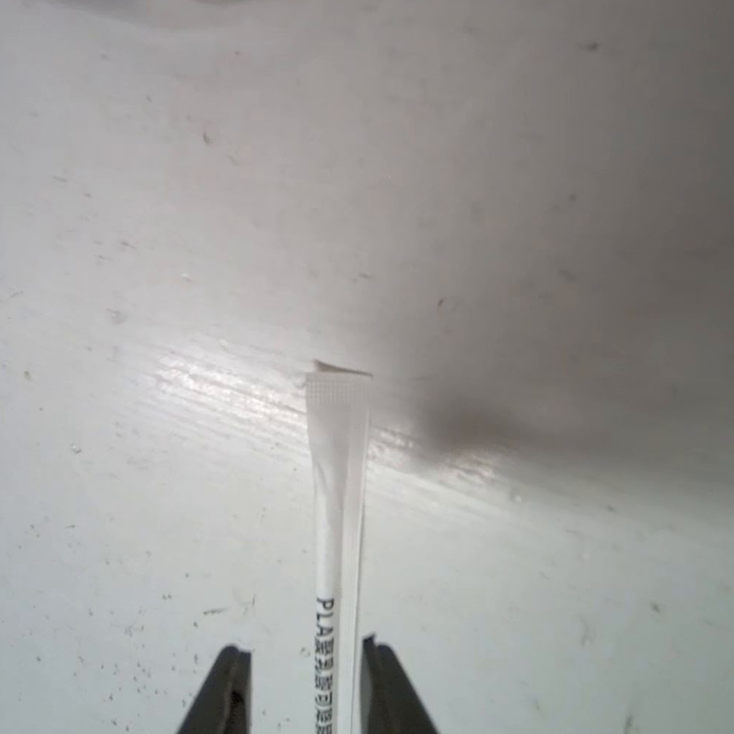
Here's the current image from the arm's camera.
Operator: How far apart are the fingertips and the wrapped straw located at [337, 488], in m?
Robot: The wrapped straw located at [337, 488] lies roughly 0.042 metres from the fingertips.
